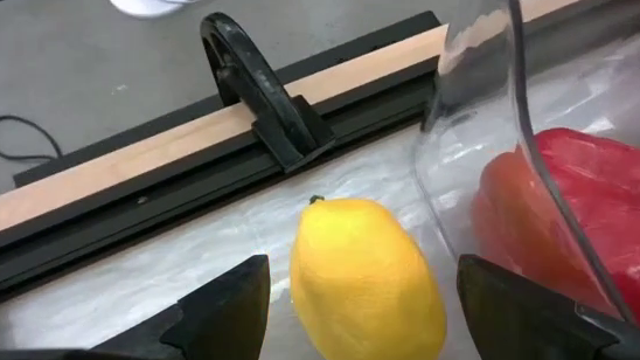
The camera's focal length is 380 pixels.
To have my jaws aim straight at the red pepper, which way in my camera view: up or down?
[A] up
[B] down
A
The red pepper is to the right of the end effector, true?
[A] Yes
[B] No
A
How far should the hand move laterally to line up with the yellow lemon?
0.1 cm to the right
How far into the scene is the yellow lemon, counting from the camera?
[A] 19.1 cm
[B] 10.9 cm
B
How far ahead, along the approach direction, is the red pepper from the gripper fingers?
0.5 cm
